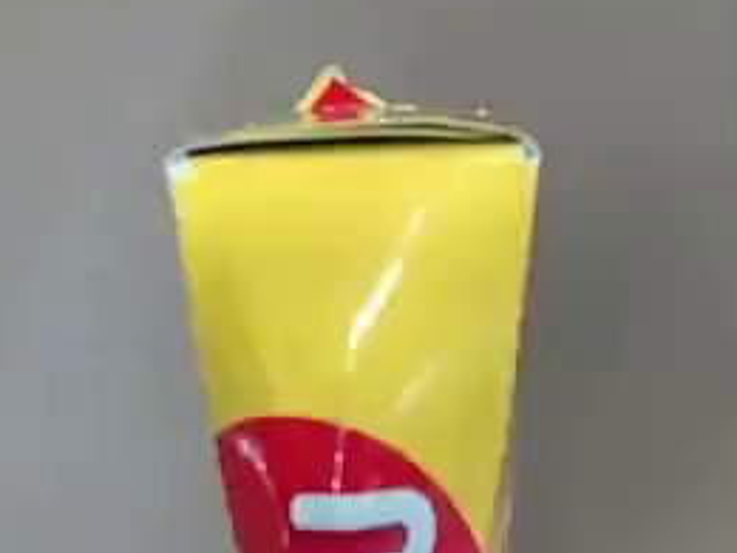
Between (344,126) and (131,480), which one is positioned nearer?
(344,126)

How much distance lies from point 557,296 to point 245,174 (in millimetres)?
368

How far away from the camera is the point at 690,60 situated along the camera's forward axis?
417mm

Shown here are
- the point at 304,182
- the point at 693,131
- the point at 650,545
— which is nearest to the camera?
the point at 304,182

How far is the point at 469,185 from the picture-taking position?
0.357ft

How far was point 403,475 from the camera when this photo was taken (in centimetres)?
11.1

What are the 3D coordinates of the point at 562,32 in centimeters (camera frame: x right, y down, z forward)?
(7.6, -9.4, 42.2)

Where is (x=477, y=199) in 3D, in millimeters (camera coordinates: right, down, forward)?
(11, -8, 109)

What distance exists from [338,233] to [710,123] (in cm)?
34.9

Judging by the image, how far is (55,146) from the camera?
0.485m

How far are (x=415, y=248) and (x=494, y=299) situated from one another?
1.0 centimetres

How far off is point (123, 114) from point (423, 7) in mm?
137

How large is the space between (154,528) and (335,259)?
478 millimetres

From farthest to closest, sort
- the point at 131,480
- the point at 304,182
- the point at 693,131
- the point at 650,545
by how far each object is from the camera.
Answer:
the point at 131,480 → the point at 650,545 → the point at 693,131 → the point at 304,182

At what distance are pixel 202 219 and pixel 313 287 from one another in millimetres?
13

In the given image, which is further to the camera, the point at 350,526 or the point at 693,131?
the point at 693,131

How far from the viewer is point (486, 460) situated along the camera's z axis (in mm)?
115

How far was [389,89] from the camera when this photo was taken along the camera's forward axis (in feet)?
1.460

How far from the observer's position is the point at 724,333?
45.7 cm

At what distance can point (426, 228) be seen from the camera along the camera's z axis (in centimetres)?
10.8

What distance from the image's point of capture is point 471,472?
11.4cm

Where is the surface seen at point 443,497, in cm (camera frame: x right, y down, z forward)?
(0.8, 2.3, 11.3)

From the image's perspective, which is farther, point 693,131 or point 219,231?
point 693,131
